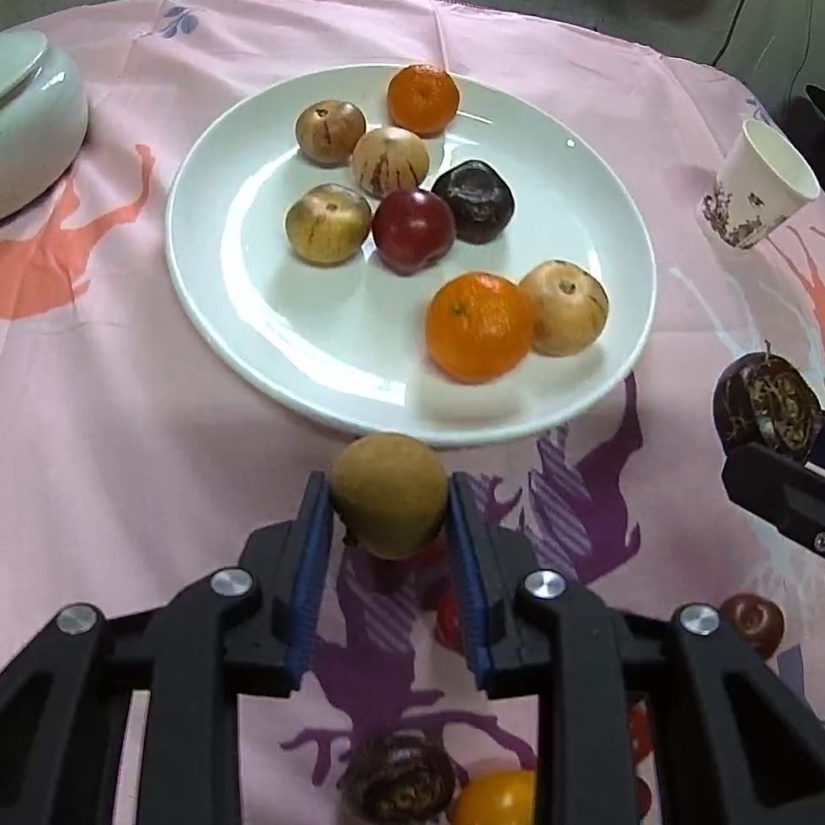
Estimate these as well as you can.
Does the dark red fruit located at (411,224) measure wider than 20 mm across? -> yes
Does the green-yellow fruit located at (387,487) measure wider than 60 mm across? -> no
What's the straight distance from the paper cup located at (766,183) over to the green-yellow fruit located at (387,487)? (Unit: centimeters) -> 31.0 cm
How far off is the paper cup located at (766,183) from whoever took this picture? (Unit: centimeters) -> 24.9 cm
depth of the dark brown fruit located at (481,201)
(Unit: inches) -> 10.2 in
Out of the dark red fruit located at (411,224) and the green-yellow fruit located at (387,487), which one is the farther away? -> the dark red fruit
